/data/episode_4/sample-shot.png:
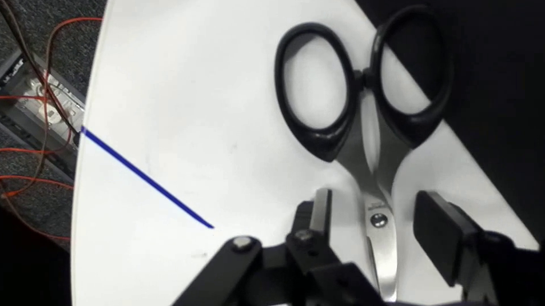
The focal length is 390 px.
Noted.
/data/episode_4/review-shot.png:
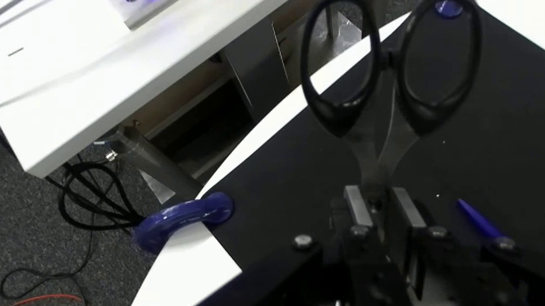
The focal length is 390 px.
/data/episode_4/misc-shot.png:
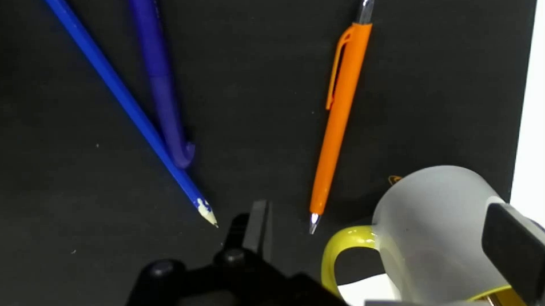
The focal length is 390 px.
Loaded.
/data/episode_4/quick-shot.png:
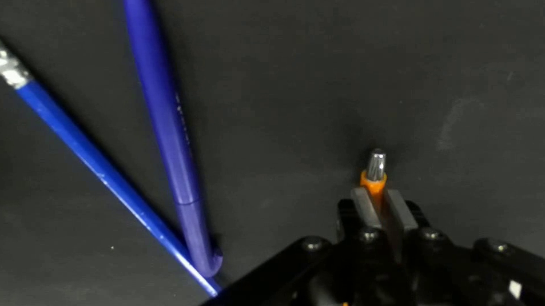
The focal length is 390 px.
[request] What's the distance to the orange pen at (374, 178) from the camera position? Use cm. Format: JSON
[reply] {"value_cm": 16.0}
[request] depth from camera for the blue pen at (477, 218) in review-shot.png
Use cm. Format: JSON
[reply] {"value_cm": 32.9}
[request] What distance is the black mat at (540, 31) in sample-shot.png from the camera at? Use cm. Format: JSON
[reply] {"value_cm": 12.7}
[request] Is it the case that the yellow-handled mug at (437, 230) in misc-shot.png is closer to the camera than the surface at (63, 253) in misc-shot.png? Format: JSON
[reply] {"value": true}
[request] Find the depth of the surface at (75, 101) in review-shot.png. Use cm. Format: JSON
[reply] {"value_cm": 43.9}
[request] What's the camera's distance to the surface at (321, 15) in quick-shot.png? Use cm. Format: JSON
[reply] {"value_cm": 12.9}
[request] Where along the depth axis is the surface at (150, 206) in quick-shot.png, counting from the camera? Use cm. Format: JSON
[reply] {"value_cm": 18.1}
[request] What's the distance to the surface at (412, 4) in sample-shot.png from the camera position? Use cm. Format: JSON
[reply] {"value_cm": 12.6}
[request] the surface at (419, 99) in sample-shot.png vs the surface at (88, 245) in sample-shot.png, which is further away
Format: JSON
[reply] {"value": "surface at (88, 245) in sample-shot.png"}
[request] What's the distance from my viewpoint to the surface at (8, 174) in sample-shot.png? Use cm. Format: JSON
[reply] {"value_cm": 101.1}
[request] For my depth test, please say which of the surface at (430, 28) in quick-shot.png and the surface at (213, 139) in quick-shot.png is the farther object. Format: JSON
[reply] {"value": "surface at (213, 139) in quick-shot.png"}
